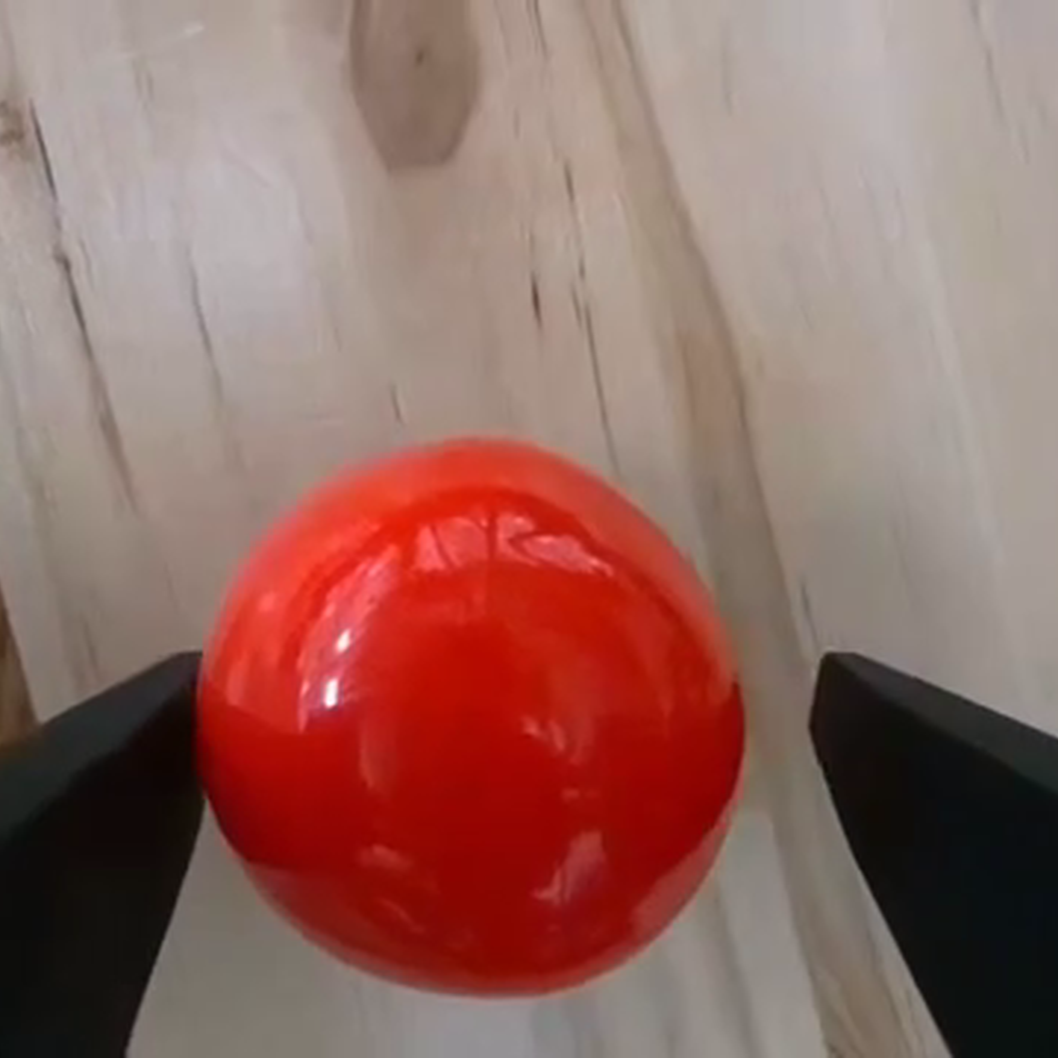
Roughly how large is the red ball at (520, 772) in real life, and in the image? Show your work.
Actual size ~ 5.3 cm
Edge pixels: (276, 528), (669, 921)
Size in pixels = sqrt((669 - 276)**2 + (921 - 528)**2) = 556 px
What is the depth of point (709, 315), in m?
0.128
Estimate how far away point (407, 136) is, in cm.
12.1
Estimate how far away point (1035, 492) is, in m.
0.136
